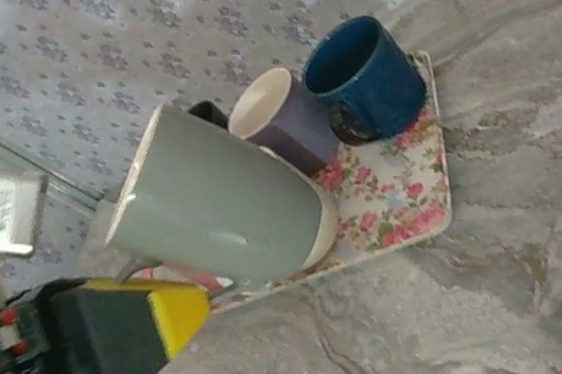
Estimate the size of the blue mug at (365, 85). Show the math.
Physical span ≈ 11.6 cm
Edge pixels: (330, 33), (398, 134)
Span in the image = √((398 - 330)² + (134 - 33)²) = 122 px
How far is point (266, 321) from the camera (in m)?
0.53
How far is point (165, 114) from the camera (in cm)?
27.9
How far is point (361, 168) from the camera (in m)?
0.54
